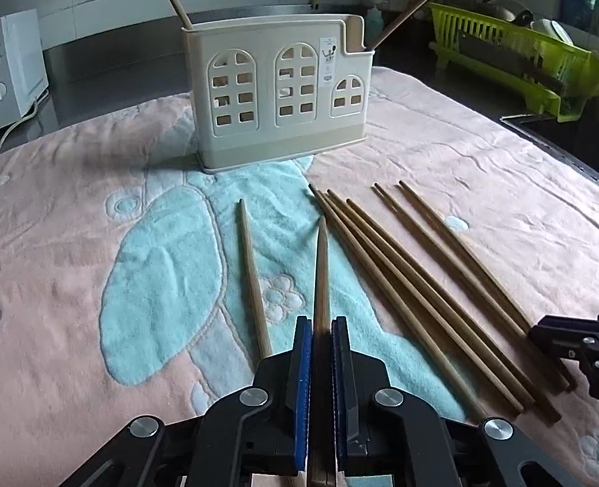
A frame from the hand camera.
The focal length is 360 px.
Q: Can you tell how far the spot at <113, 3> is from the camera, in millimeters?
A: 756 mm.
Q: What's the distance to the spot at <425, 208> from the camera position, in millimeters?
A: Somewhere near 300 mm.
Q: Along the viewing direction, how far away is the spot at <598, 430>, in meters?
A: It's 0.140 m away.
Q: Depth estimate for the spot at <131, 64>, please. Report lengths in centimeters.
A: About 85.8 cm from the camera.
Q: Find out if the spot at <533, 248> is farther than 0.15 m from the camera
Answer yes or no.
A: Yes.
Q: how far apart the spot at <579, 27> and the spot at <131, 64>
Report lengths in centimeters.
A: Roughly 130.4 cm in a straight line.
